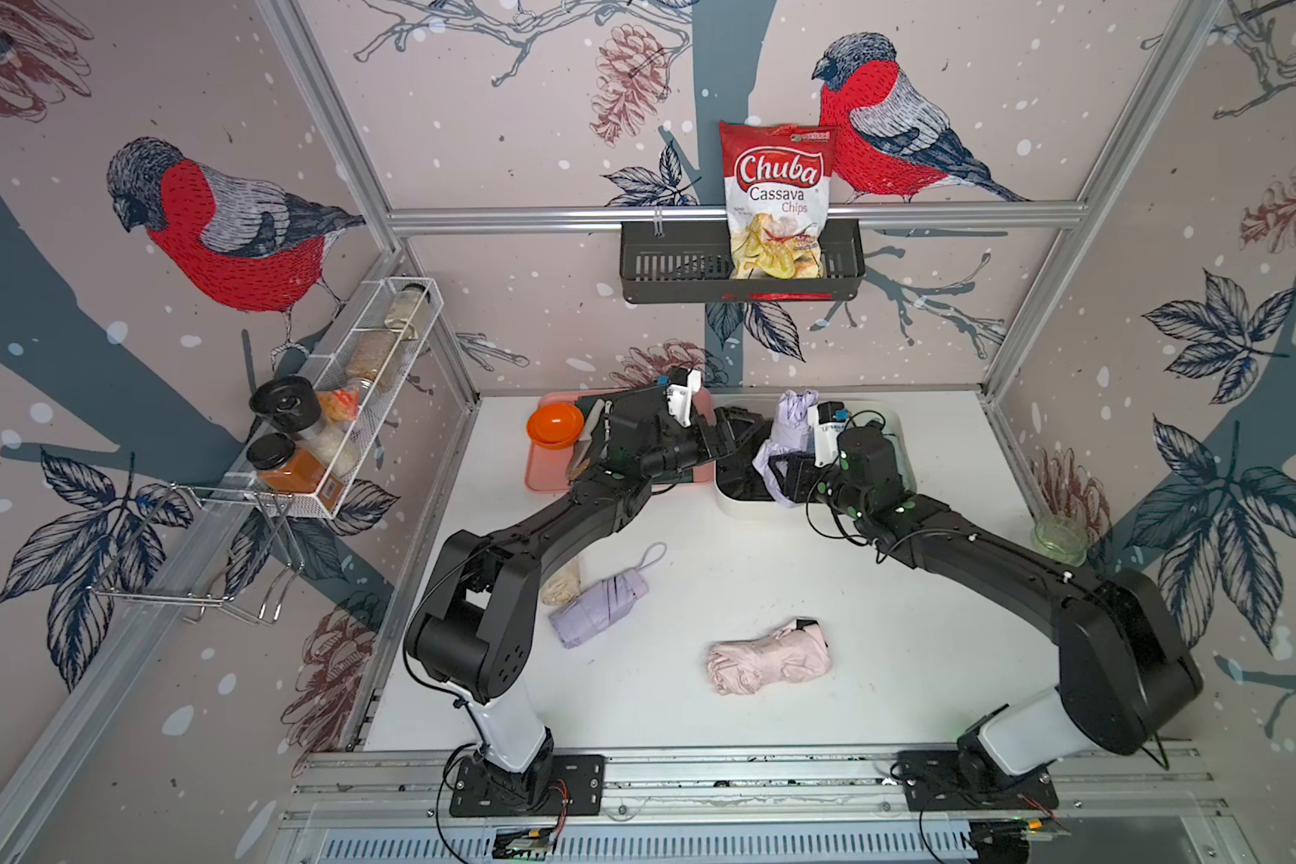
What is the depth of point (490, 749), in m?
0.599
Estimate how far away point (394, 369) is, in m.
0.818
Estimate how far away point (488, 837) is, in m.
0.717
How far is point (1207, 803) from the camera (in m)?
0.742
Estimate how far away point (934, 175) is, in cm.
93.0
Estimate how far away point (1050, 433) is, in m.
1.114
